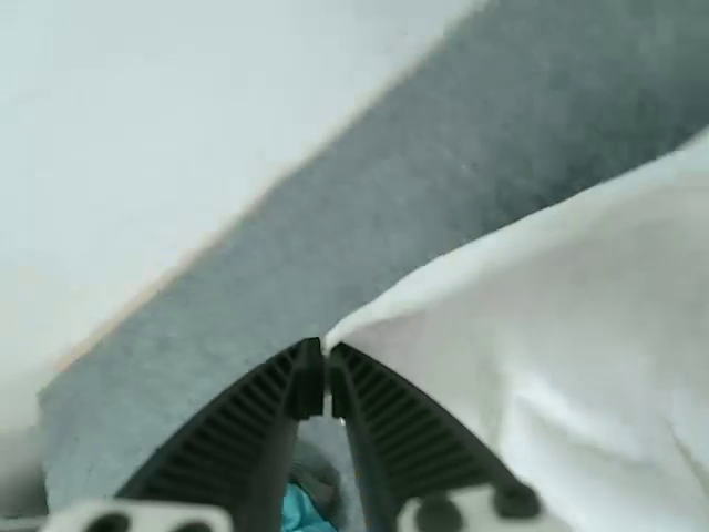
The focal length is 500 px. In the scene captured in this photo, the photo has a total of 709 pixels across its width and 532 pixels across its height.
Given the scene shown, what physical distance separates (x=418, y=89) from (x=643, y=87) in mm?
135

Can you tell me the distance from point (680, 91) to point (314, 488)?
1.055 feet

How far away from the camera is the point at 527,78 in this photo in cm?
31.3

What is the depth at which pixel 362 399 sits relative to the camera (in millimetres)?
108

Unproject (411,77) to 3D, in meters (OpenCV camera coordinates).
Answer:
(0.047, -0.129, 0.353)

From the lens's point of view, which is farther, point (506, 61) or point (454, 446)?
point (506, 61)

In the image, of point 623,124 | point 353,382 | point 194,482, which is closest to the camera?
point 194,482

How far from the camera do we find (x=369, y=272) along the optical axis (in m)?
0.35

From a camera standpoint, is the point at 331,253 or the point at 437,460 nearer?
the point at 437,460

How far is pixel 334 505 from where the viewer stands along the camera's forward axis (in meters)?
0.33

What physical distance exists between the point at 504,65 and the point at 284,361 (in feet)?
0.90

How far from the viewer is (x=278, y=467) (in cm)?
10.0

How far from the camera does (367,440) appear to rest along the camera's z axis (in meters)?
0.10

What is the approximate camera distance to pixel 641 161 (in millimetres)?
286

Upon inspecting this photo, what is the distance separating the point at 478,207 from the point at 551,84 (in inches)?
3.31

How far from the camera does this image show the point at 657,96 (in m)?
0.28

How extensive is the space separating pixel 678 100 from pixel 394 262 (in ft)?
0.61

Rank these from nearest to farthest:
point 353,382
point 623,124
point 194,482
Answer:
point 194,482 < point 353,382 < point 623,124

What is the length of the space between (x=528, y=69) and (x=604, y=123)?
5.7 cm

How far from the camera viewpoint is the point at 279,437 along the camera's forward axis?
10.1 cm

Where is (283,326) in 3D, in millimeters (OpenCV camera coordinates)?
(-45, 48, 375)

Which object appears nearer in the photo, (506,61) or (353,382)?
(353,382)

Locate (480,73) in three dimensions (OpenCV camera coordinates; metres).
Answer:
(0.088, -0.122, 0.327)
